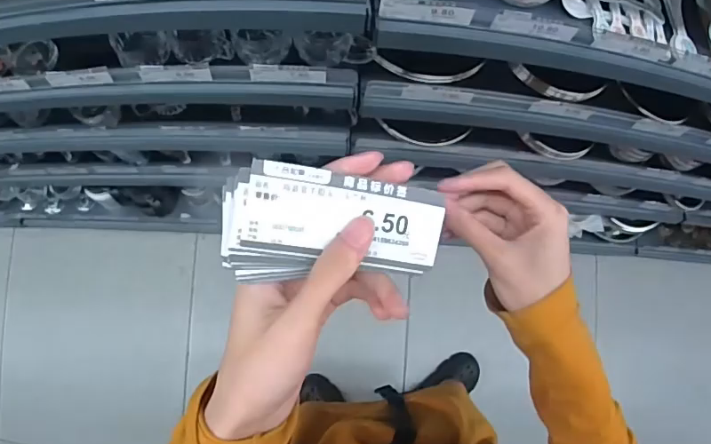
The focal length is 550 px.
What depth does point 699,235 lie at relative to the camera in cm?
147.9

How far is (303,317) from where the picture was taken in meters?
0.253

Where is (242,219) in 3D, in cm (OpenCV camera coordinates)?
(-5.2, -0.1, 24.8)

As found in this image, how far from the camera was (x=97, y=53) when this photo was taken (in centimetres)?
68.2

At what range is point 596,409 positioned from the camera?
0.352 m

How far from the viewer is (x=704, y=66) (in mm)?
587

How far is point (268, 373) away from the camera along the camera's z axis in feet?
0.830

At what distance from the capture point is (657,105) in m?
0.808

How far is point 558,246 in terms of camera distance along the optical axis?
344mm

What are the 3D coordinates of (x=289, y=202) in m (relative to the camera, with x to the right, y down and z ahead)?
(-0.031, -0.009, 0.255)

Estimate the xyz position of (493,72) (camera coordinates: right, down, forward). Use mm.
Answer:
(213, -225, 783)

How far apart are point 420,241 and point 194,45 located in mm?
547

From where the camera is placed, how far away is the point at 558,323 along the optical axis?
1.136ft
